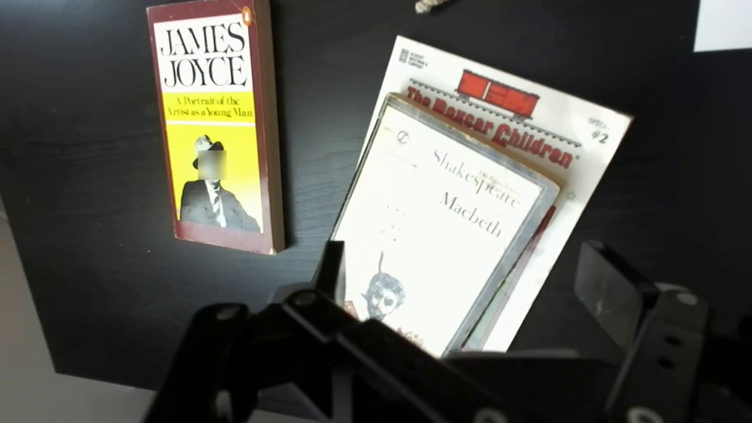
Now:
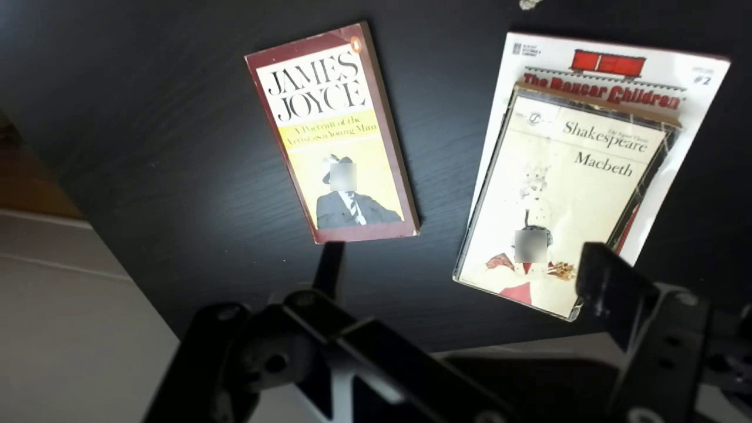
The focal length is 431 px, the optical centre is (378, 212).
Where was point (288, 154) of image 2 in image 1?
[166, 126]
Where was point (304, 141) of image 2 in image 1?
[183, 114]
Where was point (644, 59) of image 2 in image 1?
[537, 97]
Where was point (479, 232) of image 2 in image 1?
hidden
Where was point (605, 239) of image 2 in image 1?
[462, 315]
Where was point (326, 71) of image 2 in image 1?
[216, 40]
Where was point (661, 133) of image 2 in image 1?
[537, 187]
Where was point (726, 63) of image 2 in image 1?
[626, 119]
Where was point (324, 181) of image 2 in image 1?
[193, 165]
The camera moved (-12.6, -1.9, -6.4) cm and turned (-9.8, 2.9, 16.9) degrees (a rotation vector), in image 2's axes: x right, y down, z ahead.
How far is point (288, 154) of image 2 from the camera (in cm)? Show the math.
Same point in image 1: (166, 126)
Lens distortion: small
Without the rotation = (166, 126) rotated by (9.8, -2.9, -16.9) degrees = (101, 118)
Shift in x = 101 - 288 = -187 px
Pixels from centre = 101 - 378 = -277 px
Depth = (focal length * move right - pixels from centre * move ahead) / shift = (431 * (-12.6) - (-277) * (-6.4)) / (-187) = (-5430.6 - 1772.8) / (-187) = -7203.4 / (-187) = 38.5 cm
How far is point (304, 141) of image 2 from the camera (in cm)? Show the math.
Same point in image 1: (183, 114)
Lens distortion: small
Without the rotation = (183, 114) rotated by (9.8, -2.9, -16.9) degrees = (114, 100)
Shift in x = 114 - 304 = -190 px
Pixels from centre = 114 - 378 = -264 px
Depth = (focal length * move right - pixels from centre * move ahead) / shift = (431 * (-12.6) - (-264) * (-6.4)) / (-190) = (-5430.6 - 1689.6) / (-190) = -7120.2 / (-190) = 37.5 cm
